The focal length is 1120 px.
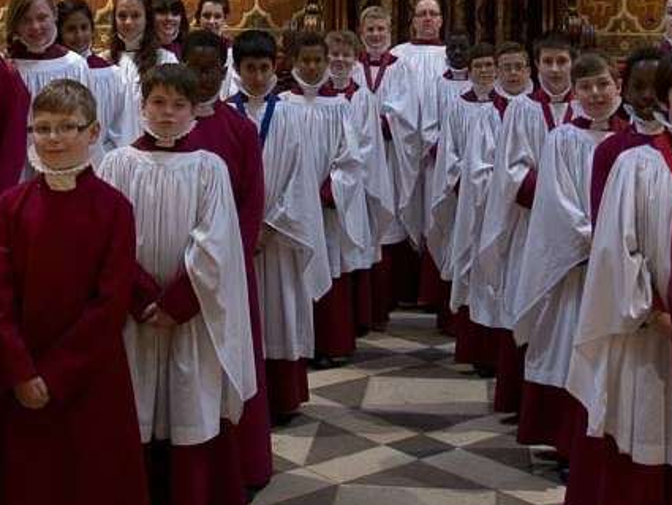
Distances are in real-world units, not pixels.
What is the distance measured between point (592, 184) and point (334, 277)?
263cm

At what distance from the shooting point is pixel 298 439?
5.42 metres

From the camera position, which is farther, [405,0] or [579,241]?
[405,0]

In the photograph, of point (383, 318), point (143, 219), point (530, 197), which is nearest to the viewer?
point (143, 219)

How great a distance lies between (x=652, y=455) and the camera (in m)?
3.49

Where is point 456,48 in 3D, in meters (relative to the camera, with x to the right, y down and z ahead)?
(0.83, -1.41, 7.61)

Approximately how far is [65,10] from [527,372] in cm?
299

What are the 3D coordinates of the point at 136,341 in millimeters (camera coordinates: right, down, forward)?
(-655, 288, 3823)

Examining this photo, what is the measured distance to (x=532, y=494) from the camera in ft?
15.2

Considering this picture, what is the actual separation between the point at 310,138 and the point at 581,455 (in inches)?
96.2

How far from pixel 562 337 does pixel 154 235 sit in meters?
1.81

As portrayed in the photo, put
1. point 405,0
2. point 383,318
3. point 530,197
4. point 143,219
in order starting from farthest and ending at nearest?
point 405,0 > point 383,318 > point 530,197 > point 143,219

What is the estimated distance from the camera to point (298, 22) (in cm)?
899

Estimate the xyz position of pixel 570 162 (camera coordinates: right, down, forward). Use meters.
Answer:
(0.98, -0.38, 4.62)

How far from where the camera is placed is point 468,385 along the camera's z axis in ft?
20.7

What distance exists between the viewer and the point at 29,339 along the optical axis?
10.7 feet

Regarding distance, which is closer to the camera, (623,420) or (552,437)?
(623,420)

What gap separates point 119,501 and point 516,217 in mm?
2979

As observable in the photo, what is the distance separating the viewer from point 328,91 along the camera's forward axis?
6424 millimetres

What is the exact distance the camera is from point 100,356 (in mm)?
3251

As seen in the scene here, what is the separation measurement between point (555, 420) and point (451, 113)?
2531 millimetres

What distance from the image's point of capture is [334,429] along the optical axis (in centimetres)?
555

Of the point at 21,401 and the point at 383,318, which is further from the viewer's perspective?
the point at 383,318
